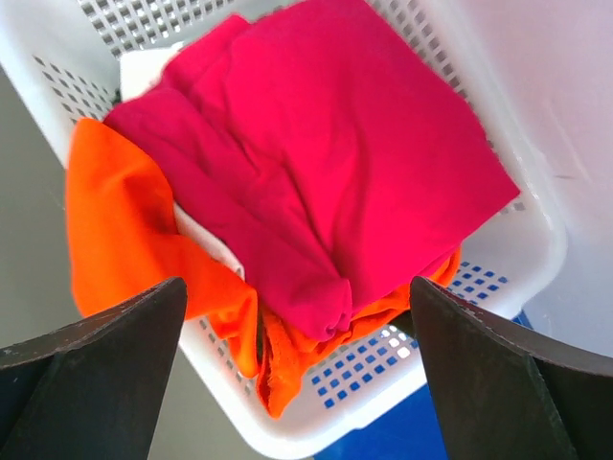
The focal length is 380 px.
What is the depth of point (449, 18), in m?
0.256
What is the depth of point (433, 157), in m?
0.247
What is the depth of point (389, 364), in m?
0.259
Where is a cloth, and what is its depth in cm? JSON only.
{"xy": [126, 244], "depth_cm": 18.3}
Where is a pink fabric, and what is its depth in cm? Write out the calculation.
Pixel: (299, 131)
Endpoints: (213, 31), (428, 274)
Size in the image = sqrt((428 - 213)^2 + (274 - 31)^2) = 324 px
True size ≈ 23.1 cm
Depth = focal length * true size / size in the image = 380 * 23.1 / 324 = 27.1 cm
